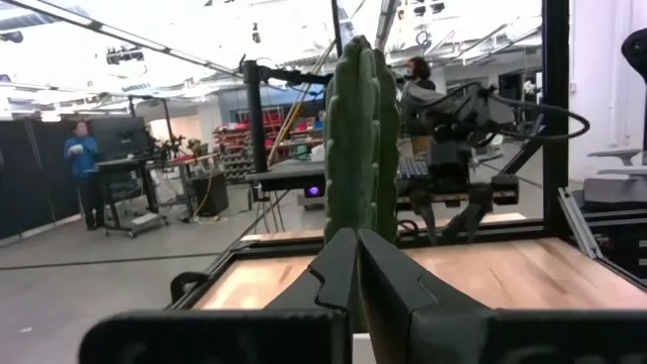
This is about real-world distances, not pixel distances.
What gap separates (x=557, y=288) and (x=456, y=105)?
360 mm

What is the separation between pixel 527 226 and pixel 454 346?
908mm

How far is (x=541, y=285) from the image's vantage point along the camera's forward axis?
568 millimetres

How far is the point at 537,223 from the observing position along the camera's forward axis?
798 mm

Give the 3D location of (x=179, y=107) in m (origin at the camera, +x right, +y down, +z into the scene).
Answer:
(-2.355, -1.241, 5.215)

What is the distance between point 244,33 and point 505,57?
389.1 centimetres

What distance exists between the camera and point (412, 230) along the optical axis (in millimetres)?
837

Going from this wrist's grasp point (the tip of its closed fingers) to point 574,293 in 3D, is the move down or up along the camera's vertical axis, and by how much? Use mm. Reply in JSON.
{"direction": "down", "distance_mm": 160}

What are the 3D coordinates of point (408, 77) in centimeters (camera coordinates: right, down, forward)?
(14.7, -19.2, 58.2)

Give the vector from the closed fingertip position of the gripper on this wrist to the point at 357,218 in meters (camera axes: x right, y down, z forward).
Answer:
(0.015, 0.008, 0.155)

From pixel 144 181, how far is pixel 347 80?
5250mm

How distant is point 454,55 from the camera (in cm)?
489.1

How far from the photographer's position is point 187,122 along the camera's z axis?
522.8 centimetres

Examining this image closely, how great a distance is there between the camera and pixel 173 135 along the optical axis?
517.4 centimetres

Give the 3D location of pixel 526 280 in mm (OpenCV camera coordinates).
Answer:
(364, 174, 591)

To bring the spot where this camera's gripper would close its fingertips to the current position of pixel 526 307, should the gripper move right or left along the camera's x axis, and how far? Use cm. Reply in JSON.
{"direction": "right", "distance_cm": 30.4}

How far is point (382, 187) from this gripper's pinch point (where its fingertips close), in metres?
0.18

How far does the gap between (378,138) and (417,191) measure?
27.9 cm

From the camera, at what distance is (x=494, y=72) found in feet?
16.10

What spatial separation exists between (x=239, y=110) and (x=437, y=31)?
3.27 meters

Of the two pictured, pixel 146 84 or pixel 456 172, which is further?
pixel 146 84

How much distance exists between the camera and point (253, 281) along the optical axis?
705 millimetres

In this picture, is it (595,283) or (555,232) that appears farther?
(555,232)

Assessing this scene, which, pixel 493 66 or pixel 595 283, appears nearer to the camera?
pixel 595 283

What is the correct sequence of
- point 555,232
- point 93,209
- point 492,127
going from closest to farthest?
point 492,127
point 555,232
point 93,209

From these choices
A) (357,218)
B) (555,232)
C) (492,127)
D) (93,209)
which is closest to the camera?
(357,218)

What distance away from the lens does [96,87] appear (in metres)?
5.01
